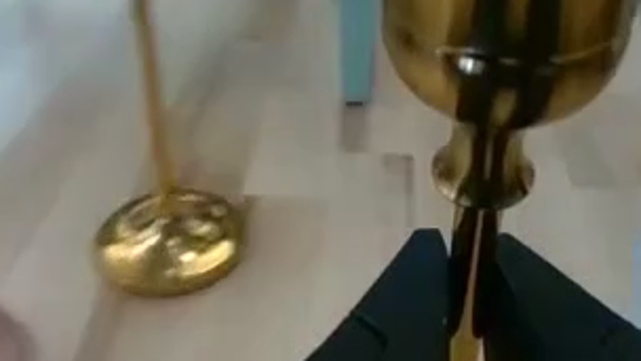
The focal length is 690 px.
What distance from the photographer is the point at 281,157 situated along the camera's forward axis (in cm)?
38.1

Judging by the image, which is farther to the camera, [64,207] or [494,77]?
[64,207]

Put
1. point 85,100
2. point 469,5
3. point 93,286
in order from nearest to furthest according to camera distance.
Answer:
point 469,5
point 93,286
point 85,100

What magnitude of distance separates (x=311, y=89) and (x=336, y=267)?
0.159m

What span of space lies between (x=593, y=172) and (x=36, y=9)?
1.350 ft

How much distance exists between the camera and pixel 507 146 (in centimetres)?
8.0

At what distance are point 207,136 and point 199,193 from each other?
0.220ft

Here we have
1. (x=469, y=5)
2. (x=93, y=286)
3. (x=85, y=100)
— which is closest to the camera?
(x=469, y=5)

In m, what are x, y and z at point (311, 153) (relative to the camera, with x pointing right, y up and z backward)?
(-0.004, 0.016, -0.383)

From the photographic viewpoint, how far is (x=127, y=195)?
353 millimetres

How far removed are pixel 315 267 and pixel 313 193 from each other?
5.3 centimetres

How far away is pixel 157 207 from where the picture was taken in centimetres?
31.9

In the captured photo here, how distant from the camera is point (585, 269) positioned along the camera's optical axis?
1.021 ft

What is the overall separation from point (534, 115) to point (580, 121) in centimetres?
36.9

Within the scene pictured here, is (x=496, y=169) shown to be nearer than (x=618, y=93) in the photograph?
Yes

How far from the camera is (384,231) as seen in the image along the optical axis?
1.093 feet

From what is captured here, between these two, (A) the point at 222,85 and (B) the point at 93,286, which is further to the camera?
(A) the point at 222,85

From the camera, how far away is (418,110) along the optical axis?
422 millimetres

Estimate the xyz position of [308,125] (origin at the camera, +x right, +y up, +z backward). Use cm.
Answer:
(-0.5, 3.3, -40.7)

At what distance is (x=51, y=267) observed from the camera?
1.031ft

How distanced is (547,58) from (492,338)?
0.131 feet

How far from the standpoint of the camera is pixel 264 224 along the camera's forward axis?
0.336 m

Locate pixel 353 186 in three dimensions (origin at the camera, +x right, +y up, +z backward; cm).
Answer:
(1.8, -0.3, -36.1)
